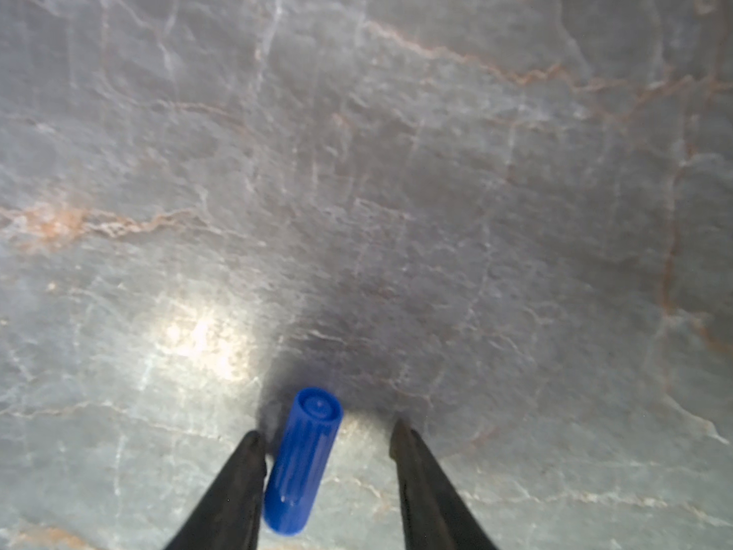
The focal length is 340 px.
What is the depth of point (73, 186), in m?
0.08
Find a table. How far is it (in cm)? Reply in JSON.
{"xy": [313, 175], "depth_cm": 7.9}
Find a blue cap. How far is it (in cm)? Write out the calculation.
Pixel: (301, 463)
Edges: (278, 454), (324, 470)
Apparent size = √((324 - 278)² + (470 - 454)²) = 49 px
Real size ≈ 1.3 cm
Distance = focal length · real size / apparent size = 340 · 1.3 / 49 = 9.0 cm
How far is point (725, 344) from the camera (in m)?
0.09
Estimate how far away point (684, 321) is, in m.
0.08
